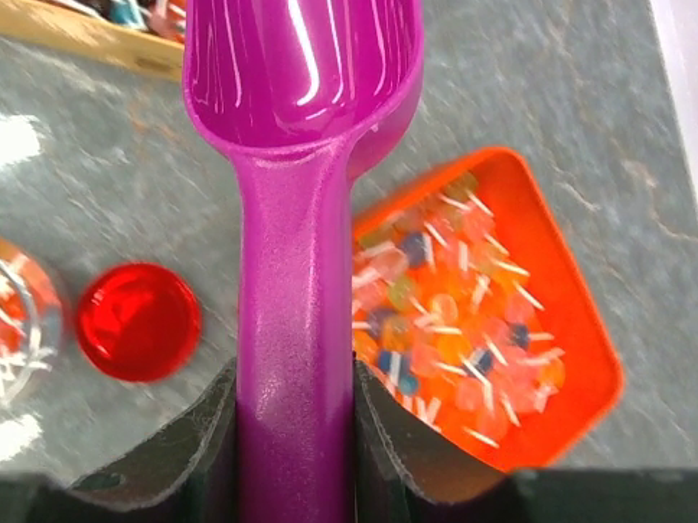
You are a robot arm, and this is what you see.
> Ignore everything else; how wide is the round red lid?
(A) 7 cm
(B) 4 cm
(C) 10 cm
(A)
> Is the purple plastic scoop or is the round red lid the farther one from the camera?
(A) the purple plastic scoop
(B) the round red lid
(B)
